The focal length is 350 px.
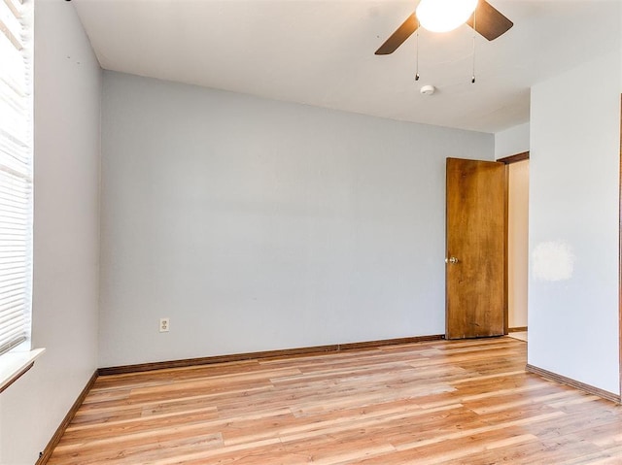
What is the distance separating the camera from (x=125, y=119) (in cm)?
280

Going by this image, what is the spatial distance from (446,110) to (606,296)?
6.83 feet

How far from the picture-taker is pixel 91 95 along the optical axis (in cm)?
247

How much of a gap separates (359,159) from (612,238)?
2125 mm

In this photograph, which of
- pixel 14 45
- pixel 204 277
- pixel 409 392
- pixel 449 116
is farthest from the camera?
pixel 449 116

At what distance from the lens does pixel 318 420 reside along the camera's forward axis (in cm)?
209

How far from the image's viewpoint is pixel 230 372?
9.33 feet

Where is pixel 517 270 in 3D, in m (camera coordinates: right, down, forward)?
(2.54, 0.47, 4.31)

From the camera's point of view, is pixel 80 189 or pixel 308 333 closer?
pixel 80 189

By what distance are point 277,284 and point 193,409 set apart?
1279 millimetres

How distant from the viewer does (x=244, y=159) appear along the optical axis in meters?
3.15

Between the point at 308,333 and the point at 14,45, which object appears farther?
the point at 308,333

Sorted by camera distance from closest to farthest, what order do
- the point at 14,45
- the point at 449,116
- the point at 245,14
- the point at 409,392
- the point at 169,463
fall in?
the point at 14,45 → the point at 169,463 → the point at 245,14 → the point at 409,392 → the point at 449,116

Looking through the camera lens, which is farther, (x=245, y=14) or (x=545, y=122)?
(x=545, y=122)

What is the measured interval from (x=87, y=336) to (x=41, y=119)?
153cm

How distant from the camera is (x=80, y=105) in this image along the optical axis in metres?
2.18

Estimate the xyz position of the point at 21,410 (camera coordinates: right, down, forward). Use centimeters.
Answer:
(-116, 72, 141)

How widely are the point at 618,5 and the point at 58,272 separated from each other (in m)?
3.32

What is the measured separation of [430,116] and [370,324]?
2.25 meters

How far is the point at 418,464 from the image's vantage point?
1.68m

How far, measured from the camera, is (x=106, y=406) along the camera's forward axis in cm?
224

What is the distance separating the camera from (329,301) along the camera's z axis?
344 cm

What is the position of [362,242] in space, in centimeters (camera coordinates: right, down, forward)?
(52, 10, 359)
